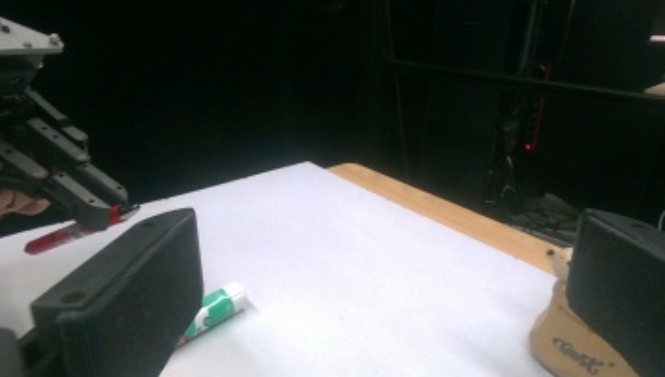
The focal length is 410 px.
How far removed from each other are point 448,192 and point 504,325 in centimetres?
128.5

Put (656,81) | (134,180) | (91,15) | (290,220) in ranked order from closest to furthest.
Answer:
(290,220), (91,15), (134,180), (656,81)

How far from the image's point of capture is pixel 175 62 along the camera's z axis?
3.709 ft

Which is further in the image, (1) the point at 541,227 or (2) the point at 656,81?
(1) the point at 541,227

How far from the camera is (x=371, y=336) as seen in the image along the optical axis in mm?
337

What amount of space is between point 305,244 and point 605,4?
5.843 ft

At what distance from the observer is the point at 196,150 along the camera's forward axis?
4.083 feet

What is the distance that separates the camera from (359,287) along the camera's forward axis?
39.7 centimetres

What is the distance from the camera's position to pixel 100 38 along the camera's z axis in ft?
3.297

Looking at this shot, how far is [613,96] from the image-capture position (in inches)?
37.28

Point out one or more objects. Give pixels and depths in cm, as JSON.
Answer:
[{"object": "tube", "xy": [213, 312], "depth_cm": 33.7}, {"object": "holder", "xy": [579, 347], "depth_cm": 27.0}, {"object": "red pen", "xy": [57, 237], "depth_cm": 30.1}]

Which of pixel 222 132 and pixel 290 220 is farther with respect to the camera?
pixel 222 132

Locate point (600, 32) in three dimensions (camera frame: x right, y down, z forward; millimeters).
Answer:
(1087, -633, 1640)

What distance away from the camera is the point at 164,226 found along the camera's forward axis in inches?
3.23

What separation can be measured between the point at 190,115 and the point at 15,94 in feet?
3.134

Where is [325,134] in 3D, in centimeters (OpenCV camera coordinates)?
(-2.3, -20.0, 151.1)

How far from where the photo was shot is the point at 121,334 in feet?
0.204

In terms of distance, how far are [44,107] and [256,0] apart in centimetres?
105.4
